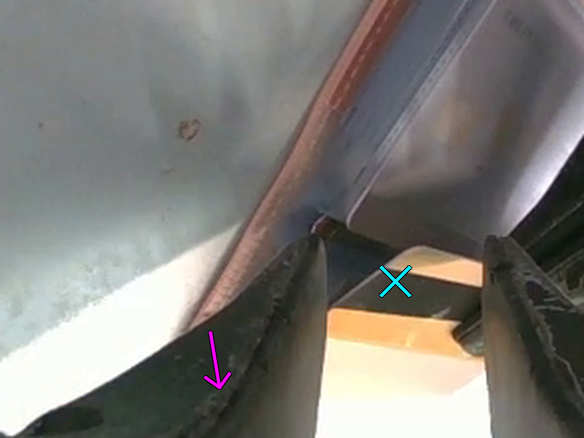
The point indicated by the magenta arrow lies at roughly 8.6 cm from the camera.
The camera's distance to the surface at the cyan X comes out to 16.3 cm.
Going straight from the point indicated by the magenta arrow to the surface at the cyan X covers 8.2 cm.
